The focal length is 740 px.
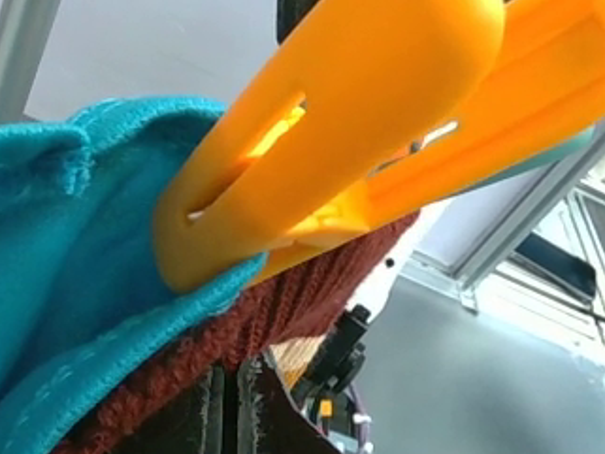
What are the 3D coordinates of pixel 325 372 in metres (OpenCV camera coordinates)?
(0.016, 0.109, 0.554)

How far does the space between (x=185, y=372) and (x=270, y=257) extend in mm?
28

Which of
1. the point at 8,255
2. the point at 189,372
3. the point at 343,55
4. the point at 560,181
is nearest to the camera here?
the point at 343,55

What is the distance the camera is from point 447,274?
0.959m

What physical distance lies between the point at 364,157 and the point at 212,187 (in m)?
0.020

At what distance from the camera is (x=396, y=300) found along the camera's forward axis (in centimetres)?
87.0

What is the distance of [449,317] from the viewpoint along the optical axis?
2.953 ft

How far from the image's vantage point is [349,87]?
7.6 cm

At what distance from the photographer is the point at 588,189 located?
1.340 meters

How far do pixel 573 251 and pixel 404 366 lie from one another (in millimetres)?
510

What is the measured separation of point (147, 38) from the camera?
784mm

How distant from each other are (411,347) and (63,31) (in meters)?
0.512

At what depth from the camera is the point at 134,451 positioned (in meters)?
0.089

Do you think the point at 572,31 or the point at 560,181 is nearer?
the point at 572,31

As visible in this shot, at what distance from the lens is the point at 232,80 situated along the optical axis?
81.2 cm

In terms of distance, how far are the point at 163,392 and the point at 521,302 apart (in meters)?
0.940

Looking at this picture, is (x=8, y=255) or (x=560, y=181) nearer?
(x=8, y=255)

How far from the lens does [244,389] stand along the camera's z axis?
117 millimetres

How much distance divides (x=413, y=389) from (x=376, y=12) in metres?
0.732

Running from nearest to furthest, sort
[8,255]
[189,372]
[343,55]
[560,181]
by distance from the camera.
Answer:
[343,55] < [8,255] < [189,372] < [560,181]

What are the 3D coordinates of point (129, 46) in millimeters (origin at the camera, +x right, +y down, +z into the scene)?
(-188, -195, 790)

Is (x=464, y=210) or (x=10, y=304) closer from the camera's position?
(x=10, y=304)

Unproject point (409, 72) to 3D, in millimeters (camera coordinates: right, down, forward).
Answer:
(10, -15, 72)
